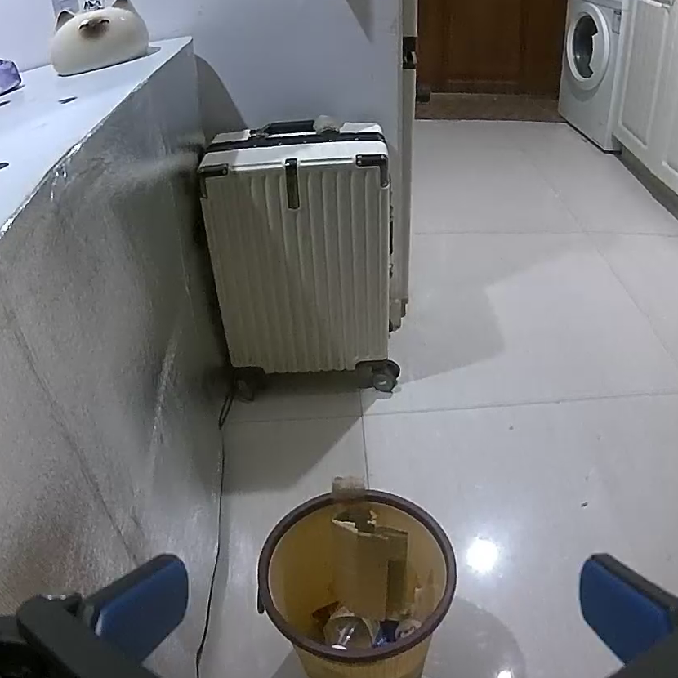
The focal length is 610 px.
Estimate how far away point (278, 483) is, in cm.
117.3
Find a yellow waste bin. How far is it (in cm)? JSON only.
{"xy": [367, 664], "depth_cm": 71.0}
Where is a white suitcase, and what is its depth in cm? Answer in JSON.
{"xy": [302, 252], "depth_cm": 111.3}
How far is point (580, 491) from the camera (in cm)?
116.0
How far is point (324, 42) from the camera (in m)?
1.033
